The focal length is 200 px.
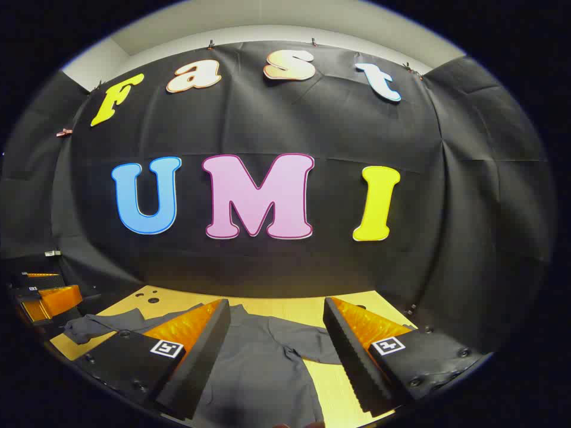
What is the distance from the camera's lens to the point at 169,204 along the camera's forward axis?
58.1 cm

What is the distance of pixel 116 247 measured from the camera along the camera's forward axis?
0.583 meters

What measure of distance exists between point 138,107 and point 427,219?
1325 millimetres

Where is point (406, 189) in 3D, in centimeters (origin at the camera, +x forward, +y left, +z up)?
(63.2, -47.2, 10.8)

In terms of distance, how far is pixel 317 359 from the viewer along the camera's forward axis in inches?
13.77

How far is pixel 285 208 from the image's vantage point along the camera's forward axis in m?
0.618

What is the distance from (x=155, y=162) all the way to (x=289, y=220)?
0.540 m

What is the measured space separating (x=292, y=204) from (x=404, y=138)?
543mm

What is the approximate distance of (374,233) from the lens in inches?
26.29

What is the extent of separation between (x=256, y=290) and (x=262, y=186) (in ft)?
1.545

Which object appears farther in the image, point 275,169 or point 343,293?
point 343,293

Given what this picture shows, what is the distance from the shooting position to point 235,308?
24.47 inches

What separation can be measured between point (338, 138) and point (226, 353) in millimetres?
802

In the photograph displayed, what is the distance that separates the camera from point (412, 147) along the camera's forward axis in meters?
0.599

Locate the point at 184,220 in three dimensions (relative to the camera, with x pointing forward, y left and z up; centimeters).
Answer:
(60.6, 35.6, -2.3)

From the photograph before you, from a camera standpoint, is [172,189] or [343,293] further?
[343,293]

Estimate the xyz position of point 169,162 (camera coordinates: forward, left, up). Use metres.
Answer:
(0.558, 0.400, 0.208)

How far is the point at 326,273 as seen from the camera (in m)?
0.706

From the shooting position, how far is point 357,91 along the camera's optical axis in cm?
54.8

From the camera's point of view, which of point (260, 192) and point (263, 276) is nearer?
point (260, 192)

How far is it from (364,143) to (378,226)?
1.142 feet
